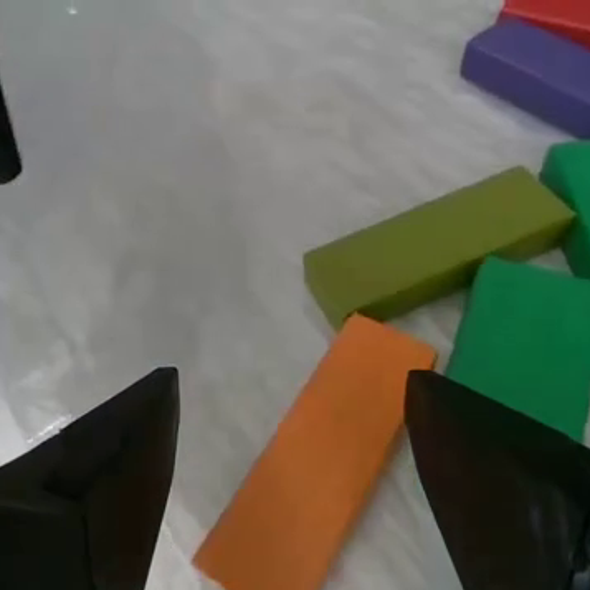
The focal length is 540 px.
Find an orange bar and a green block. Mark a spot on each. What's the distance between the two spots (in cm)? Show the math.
Orange bar: at (270, 547), depth ≈ 11.2 cm
Green block: at (407, 261), depth ≈ 14.7 cm
Gap in the image plane ≈ 7.5 cm
Depth gap = 14.7 - 11.2 = 3.5 cm
Total distance = sqrt(gap in the image plane^2 + depth gap^2) = sqrt(7.5^2 + 3.5^2) = 8.3 cm
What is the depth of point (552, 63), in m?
0.18
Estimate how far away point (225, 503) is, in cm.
13.3
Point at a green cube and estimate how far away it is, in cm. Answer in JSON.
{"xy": [528, 337], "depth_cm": 12.9}
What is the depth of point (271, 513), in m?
0.12
